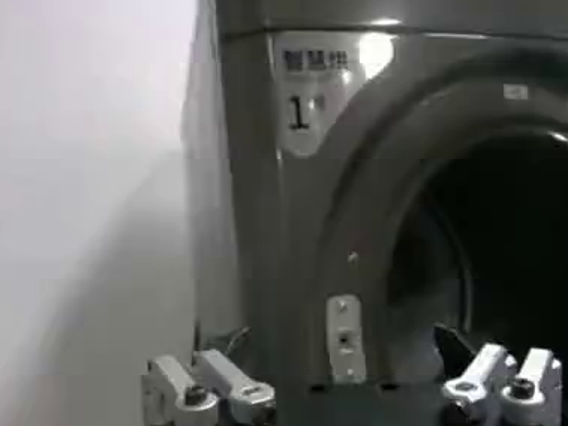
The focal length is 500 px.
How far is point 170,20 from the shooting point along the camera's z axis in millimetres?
1255

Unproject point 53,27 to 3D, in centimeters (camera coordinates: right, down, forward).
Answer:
(-53.4, -43.0, 120.6)

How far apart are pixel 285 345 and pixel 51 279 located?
0.839 metres

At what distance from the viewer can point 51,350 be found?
1106mm

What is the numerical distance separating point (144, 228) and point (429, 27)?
0.849 meters

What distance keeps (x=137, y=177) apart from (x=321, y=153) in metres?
0.806

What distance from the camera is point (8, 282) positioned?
111.4cm

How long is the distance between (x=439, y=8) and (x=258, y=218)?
29.5cm

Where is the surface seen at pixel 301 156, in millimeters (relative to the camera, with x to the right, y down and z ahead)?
(18, -53, 474)

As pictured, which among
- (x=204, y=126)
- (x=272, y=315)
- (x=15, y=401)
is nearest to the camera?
(x=272, y=315)

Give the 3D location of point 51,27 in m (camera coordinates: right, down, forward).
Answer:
(-0.537, -0.430, 1.205)

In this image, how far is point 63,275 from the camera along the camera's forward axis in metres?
1.135

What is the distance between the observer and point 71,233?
1.150 m

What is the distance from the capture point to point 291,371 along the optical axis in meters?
0.463

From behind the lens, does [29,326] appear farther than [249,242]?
Yes

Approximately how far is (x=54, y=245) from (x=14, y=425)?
0.384m

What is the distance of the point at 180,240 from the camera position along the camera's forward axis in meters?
1.178

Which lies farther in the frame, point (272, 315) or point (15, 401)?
point (15, 401)

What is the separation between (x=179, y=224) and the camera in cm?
118.6

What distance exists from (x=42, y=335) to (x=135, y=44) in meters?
0.703

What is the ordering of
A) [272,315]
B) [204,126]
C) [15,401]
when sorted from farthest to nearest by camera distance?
1. [15,401]
2. [204,126]
3. [272,315]

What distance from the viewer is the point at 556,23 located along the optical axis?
1.842 feet
